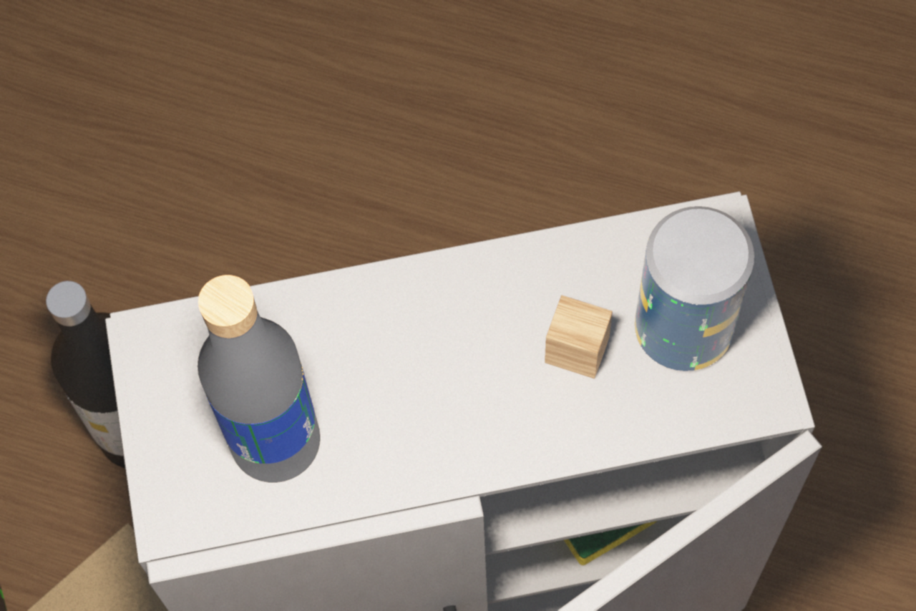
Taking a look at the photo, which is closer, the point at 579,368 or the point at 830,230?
the point at 579,368

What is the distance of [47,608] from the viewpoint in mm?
1599

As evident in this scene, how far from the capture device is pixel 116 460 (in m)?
1.66

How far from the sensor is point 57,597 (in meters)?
1.60

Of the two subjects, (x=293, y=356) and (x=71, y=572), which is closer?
(x=293, y=356)

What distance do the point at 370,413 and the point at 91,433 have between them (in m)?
0.48

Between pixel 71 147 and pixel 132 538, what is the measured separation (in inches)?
16.28

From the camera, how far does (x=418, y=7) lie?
185.9cm

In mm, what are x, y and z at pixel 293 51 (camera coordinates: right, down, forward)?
(-164, -252, 1843)

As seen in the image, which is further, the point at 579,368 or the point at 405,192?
the point at 405,192

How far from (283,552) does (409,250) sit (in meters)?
0.61

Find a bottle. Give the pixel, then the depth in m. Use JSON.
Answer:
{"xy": [255, 385], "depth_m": 1.067}

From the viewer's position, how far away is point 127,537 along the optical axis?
162.2 cm

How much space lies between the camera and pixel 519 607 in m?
1.61

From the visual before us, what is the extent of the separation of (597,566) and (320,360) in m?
0.35

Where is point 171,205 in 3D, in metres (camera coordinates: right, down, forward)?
(-0.275, -0.096, 1.779)

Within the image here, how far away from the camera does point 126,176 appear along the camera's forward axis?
1.79 m

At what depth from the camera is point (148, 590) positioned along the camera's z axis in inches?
63.11
